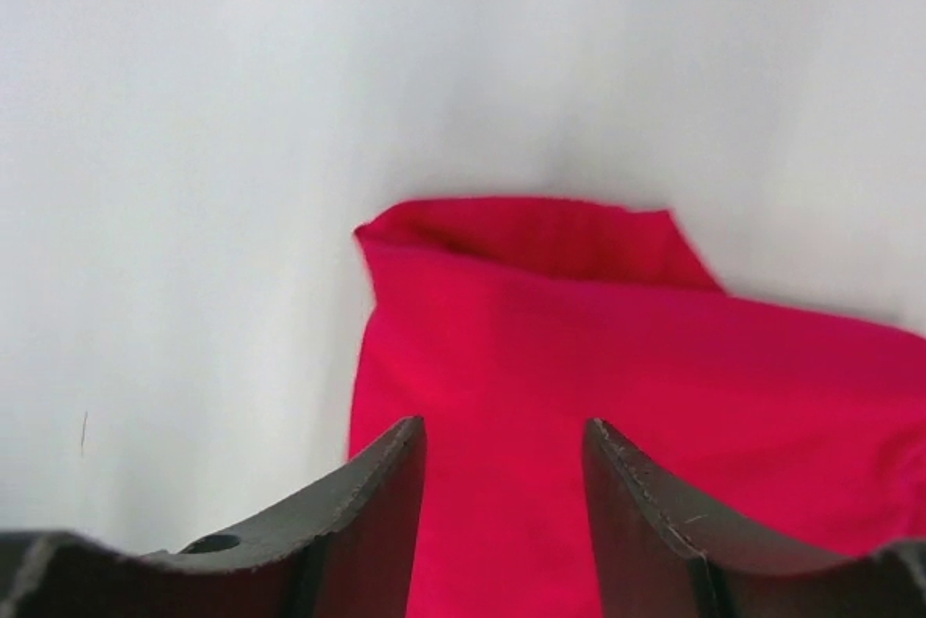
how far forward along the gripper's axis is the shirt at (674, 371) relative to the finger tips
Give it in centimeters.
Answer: 7 cm
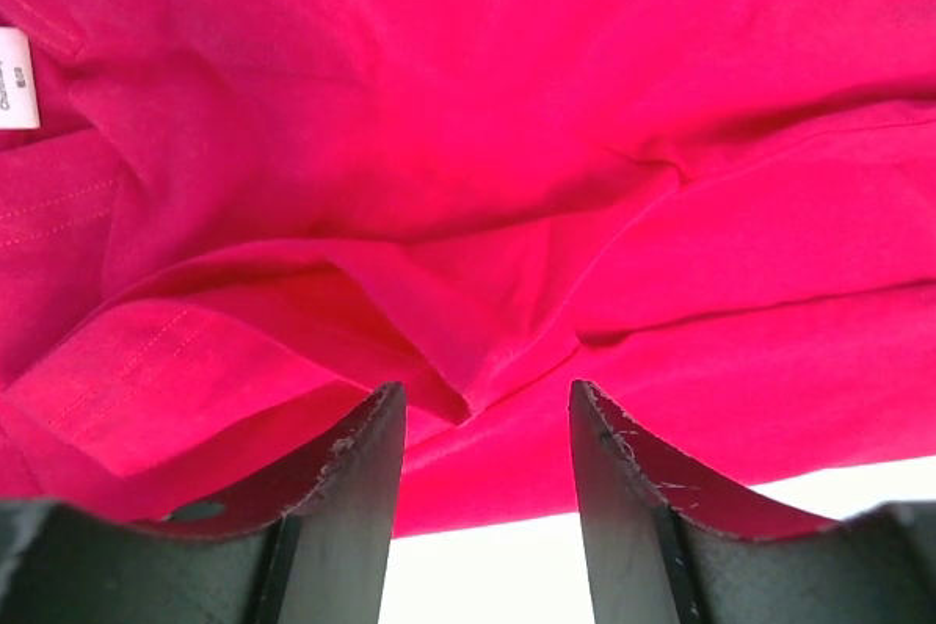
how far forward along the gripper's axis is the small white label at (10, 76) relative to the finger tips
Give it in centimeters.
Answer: 7 cm
